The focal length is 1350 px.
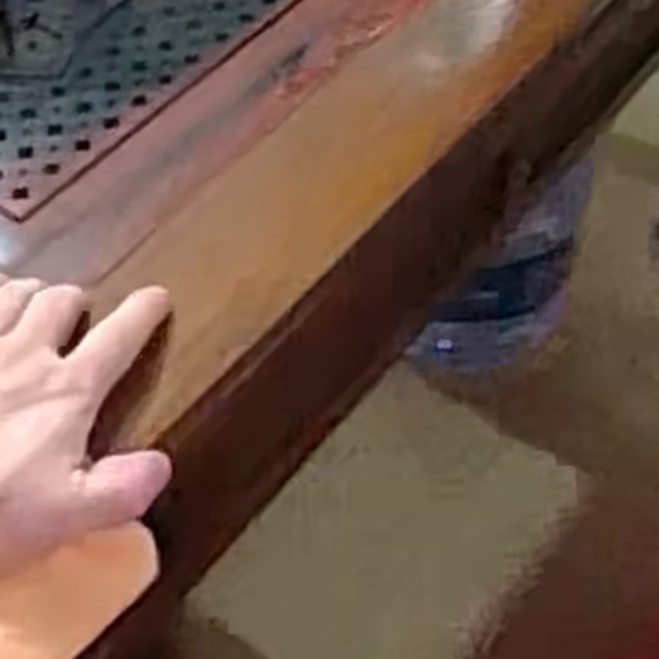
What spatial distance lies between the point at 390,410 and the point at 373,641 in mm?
238

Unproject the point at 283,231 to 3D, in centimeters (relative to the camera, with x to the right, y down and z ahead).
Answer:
(-2.2, -4.6, 62.7)

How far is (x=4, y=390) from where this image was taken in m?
0.51

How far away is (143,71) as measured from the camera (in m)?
0.74

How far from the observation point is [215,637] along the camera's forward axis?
54.46 inches

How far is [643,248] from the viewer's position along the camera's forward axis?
181.1 cm

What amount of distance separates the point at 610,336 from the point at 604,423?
108 mm

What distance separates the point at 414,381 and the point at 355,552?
0.635ft

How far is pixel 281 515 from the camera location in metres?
1.43

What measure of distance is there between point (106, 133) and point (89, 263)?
117mm

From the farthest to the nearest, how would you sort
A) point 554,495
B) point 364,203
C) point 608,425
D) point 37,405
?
point 608,425
point 554,495
point 364,203
point 37,405

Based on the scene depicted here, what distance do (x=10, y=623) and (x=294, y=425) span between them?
280mm

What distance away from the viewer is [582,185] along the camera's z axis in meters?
1.42

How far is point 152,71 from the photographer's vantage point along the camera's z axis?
2.448ft

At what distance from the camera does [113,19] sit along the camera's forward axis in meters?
0.77

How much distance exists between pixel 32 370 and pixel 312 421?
0.28 meters

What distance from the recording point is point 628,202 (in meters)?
1.82

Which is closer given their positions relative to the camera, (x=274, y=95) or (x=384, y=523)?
(x=274, y=95)

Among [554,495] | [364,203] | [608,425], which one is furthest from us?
[608,425]

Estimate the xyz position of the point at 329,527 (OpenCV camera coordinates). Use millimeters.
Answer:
(-1, 202, 1428)

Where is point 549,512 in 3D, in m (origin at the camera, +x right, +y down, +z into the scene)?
(0.219, 0.180, 1.397)

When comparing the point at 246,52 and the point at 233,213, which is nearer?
the point at 233,213

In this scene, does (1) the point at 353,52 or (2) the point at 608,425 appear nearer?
(1) the point at 353,52
